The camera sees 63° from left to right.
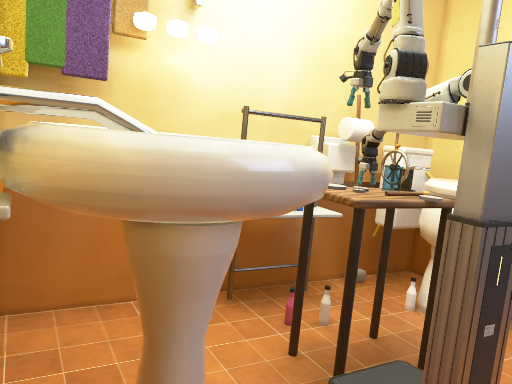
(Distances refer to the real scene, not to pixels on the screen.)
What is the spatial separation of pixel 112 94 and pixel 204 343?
1.628 m

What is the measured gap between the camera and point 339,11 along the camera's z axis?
9.836ft

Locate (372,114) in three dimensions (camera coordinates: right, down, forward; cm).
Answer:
(91.7, -61.0, 330.5)

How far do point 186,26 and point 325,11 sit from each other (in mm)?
1210

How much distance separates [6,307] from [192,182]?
6.304 feet

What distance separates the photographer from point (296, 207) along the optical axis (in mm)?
1143

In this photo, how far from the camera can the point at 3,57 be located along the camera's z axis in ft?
6.274

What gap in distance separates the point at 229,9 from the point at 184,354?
2136 millimetres

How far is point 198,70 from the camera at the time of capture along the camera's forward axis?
8.398ft

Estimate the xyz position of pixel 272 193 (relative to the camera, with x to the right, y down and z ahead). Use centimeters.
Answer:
(4.0, 0.4, 100.6)

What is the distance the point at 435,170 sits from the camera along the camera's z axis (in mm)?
3588

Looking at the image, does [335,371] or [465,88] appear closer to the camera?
[465,88]

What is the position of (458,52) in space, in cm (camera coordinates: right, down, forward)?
(165.0, -113.7, 342.0)

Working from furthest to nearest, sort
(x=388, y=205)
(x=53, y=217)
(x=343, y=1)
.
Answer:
1. (x=343, y=1)
2. (x=53, y=217)
3. (x=388, y=205)

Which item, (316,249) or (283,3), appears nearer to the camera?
(283,3)

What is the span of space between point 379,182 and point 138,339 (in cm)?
219.9

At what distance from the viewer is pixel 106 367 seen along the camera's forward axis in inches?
73.16

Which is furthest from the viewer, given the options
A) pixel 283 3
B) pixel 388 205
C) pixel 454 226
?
pixel 283 3

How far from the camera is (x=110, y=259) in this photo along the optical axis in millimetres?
2479

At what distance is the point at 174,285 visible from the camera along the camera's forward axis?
1.069 metres

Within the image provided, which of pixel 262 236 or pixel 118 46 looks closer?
pixel 118 46

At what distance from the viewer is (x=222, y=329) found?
7.626 ft

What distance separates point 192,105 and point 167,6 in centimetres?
57.2
